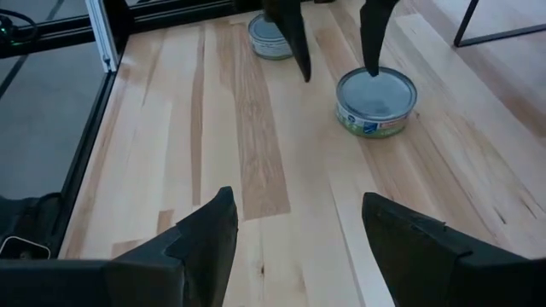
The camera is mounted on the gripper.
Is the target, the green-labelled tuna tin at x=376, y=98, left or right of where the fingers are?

right

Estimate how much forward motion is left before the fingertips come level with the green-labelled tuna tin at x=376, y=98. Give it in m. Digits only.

0.208

